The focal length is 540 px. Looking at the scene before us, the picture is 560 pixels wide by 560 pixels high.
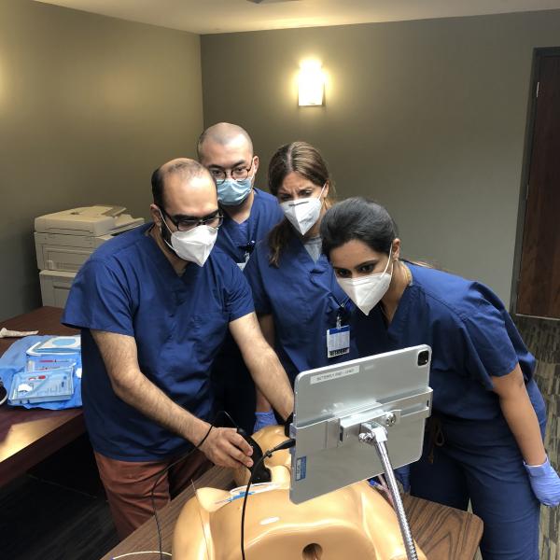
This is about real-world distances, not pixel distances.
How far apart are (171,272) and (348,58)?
10.6 feet

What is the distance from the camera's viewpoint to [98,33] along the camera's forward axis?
3578 millimetres

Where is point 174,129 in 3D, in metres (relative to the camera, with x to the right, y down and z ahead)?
(-0.87, -1.24, 4.45)

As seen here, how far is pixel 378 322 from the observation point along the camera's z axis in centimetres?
138

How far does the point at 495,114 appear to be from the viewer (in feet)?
12.3

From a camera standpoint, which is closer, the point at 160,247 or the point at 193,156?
the point at 160,247

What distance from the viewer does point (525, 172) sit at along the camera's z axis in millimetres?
3893

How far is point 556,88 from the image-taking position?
12.1ft

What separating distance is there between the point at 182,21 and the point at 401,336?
3.38 m

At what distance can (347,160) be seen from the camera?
4320mm

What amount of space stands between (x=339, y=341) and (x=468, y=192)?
2.79m

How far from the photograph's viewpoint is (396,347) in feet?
4.36

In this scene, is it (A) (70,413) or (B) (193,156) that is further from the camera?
(B) (193,156)

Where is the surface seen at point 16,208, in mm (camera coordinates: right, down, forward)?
(-1555, -421, 3188)

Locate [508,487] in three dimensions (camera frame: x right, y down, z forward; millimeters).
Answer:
(532, 484, 1259)

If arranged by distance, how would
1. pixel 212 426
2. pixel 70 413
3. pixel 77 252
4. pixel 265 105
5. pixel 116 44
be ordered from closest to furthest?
1. pixel 212 426
2. pixel 70 413
3. pixel 77 252
4. pixel 116 44
5. pixel 265 105

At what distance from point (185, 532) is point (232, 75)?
420 cm

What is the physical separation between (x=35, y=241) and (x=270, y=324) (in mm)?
2128

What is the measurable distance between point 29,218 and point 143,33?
167 centimetres

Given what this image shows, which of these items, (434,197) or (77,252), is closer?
(77,252)

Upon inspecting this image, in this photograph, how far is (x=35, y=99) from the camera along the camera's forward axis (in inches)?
127

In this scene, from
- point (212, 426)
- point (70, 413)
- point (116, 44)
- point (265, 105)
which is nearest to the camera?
point (212, 426)

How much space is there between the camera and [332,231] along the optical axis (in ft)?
3.87
